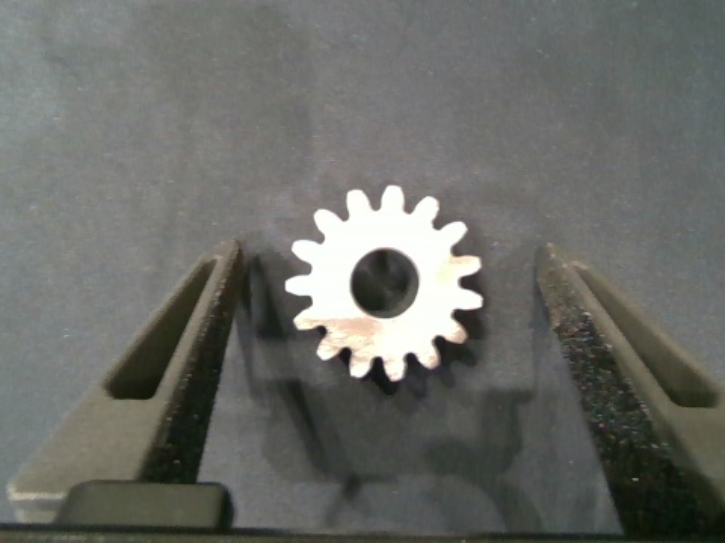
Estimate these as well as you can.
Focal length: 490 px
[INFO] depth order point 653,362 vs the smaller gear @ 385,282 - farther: the smaller gear @ 385,282
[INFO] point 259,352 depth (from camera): 13 cm
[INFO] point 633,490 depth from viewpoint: 8 cm
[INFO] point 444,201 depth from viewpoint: 13 cm
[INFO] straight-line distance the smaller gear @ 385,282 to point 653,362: 6 cm
